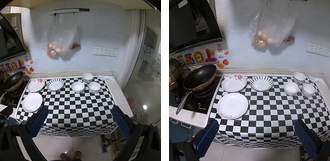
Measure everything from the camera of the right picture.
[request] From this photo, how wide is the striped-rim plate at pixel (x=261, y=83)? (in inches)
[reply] 6.7
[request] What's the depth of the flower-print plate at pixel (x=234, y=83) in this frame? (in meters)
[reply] 0.678
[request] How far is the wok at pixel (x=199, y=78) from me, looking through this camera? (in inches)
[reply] 25.6
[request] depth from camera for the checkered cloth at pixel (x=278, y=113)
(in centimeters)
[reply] 50.2
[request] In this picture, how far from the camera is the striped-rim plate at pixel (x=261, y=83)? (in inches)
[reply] 26.5
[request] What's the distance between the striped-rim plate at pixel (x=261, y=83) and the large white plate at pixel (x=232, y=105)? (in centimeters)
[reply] 27.0
